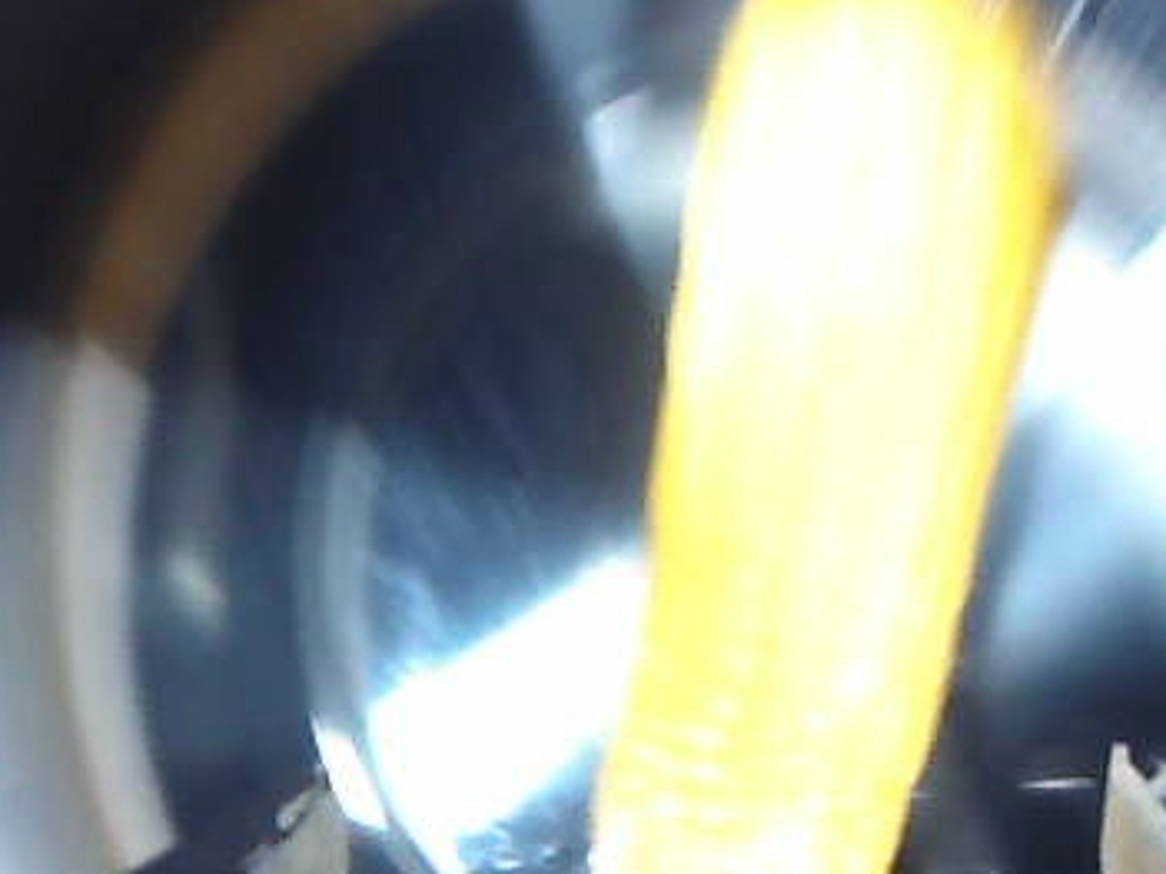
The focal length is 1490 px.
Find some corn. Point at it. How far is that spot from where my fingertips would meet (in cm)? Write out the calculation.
Where the fingertips would meet: at (749, 809), depth ≈ 13.4 cm
Corn: at (828, 493), depth ≈ 16.3 cm
Ahead = object depth - fingertip depth = 16.3 - 13.4 = 2.9 cm
Right of the fingertips ≈ 0.9 cm
Down from the fingertips ≈ -2.9 cm
Distance = √(ahead² + right² + down²) = √(2.9² + 0.9² + (-2.9)²) = 4.2 cm
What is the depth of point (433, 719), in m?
0.235
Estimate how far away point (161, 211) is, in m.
0.197
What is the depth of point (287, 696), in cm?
23.0
